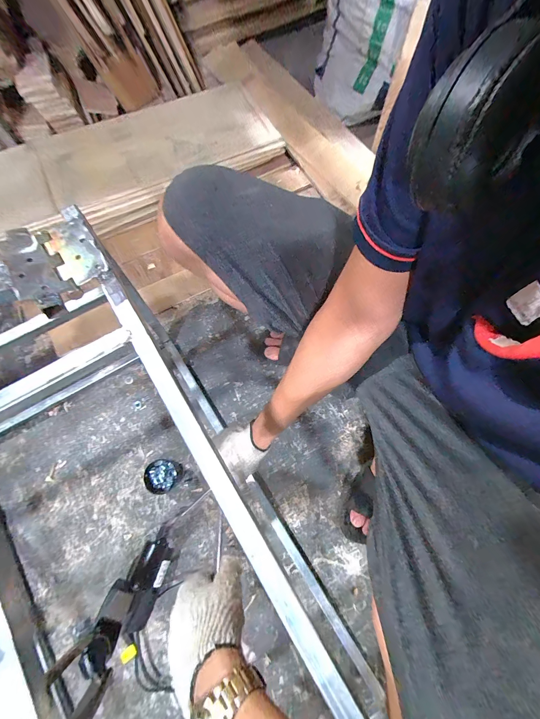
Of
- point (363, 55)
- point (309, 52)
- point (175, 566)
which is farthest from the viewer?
point (309, 52)

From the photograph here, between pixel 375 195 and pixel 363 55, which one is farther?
pixel 363 55

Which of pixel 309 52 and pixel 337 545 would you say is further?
pixel 309 52

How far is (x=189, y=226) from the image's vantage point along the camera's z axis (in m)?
0.285

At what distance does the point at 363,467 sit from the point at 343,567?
18.6cm

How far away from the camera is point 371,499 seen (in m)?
0.566

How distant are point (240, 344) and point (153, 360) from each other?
0.392 m

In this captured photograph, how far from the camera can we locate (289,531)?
55.5 centimetres

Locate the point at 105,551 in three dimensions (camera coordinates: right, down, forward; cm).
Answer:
(-30.7, 35.8, 53.0)

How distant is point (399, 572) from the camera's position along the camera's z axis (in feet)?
0.813

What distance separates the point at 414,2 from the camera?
0.592 meters

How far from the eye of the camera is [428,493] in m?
0.276

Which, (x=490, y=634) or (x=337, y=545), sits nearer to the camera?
(x=490, y=634)

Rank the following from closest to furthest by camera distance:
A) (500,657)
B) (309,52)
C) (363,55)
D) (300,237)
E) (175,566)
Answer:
(500,657) < (300,237) < (175,566) < (363,55) < (309,52)

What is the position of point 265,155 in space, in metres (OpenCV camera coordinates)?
(-0.010, -0.510, 0.713)

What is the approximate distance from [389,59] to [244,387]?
85.3 cm

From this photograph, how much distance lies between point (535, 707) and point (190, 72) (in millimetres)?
1393

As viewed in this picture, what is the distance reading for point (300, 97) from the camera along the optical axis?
0.927 metres

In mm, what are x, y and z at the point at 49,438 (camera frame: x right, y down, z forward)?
(-454, 164, 587)

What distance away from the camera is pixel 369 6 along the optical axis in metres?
0.638

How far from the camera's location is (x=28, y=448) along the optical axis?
578 millimetres

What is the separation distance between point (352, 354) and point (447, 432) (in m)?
0.137

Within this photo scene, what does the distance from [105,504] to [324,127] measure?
1.097 metres
